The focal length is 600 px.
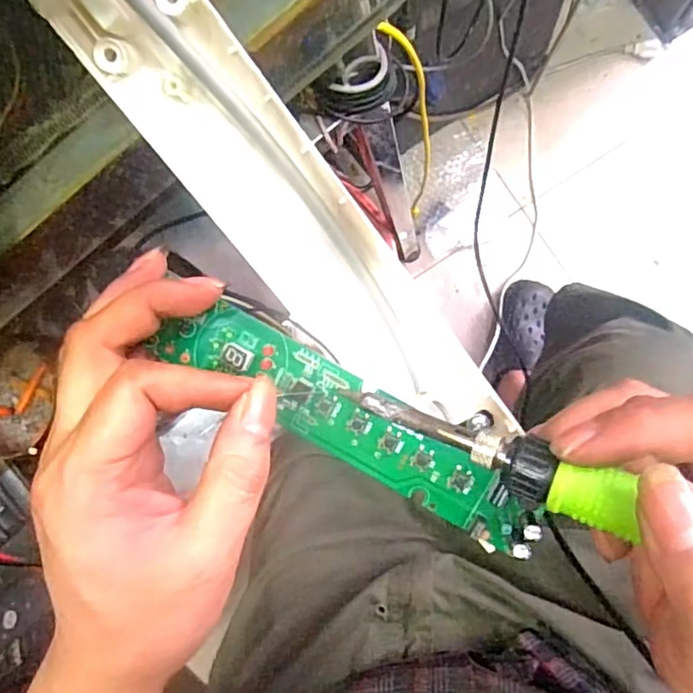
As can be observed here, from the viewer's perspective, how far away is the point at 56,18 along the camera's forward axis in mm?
199

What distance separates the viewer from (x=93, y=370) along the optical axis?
21.8cm

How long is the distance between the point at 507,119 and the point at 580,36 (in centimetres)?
18.9

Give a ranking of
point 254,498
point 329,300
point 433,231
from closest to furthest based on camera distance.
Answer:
point 254,498, point 329,300, point 433,231

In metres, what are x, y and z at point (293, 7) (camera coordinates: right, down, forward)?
(-0.024, -0.153, 0.269)

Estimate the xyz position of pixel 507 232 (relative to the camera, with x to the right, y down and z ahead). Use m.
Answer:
(0.289, -0.204, 1.066)

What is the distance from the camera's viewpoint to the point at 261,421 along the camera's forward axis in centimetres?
21.8

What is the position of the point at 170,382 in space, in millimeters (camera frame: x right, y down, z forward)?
(-62, 13, 209)

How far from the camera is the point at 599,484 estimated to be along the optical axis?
0.604 ft

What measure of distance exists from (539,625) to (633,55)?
1.022 m

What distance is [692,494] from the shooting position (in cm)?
16.3

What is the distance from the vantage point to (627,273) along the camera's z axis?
1.052m

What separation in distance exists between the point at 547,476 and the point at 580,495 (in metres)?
0.011

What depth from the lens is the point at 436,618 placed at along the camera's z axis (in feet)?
1.582

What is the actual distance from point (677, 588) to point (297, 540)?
438mm

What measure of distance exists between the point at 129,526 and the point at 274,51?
216 mm

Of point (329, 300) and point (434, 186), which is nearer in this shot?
point (329, 300)

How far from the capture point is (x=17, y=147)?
282mm

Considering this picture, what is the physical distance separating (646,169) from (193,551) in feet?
3.657

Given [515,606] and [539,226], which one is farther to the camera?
[539,226]

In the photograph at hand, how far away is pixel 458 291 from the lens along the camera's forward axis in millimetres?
1058

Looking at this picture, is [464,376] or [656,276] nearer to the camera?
[464,376]

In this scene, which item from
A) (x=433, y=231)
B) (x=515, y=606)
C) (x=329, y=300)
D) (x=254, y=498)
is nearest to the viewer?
(x=254, y=498)
